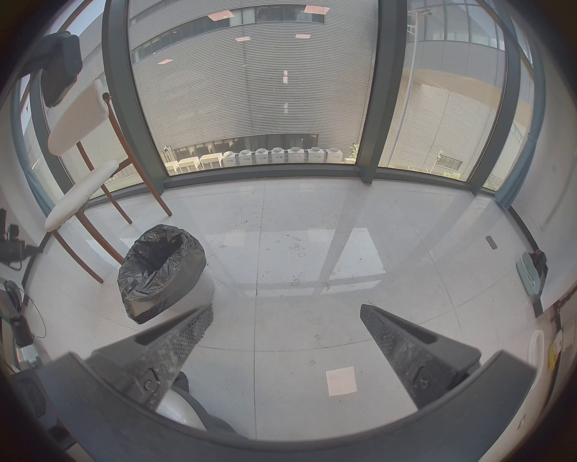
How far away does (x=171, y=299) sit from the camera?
11.98 inches

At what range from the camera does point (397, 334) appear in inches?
2.18

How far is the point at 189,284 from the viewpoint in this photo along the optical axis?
0.343m
